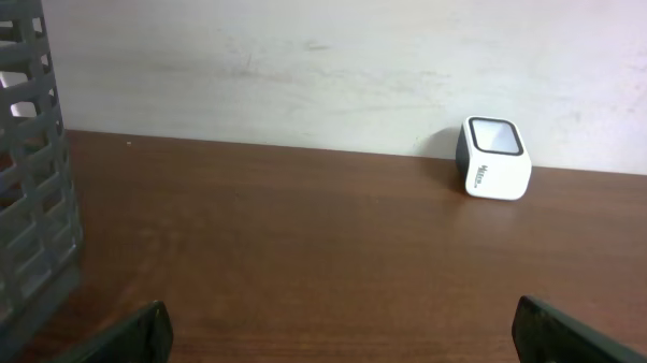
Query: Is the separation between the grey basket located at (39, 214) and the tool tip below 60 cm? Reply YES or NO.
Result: YES
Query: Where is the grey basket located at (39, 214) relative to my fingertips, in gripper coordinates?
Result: left: 21.7 cm / down: 4.8 cm / forward: 14.3 cm
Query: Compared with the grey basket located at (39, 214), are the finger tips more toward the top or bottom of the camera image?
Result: bottom
